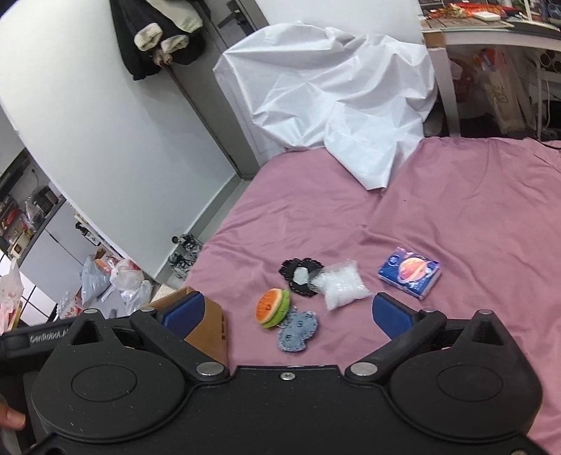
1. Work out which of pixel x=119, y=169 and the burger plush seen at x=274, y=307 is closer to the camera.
I'd say the burger plush seen at x=274, y=307.
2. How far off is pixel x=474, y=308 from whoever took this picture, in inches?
It's about 9.2 in away.
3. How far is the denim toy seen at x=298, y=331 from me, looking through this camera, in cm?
Approximately 32.7 cm.
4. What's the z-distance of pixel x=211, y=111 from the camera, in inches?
It's 56.9 in away.
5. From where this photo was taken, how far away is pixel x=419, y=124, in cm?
Depth: 52.7 cm.
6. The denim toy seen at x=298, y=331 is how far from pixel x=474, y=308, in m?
Estimated: 0.225 m.
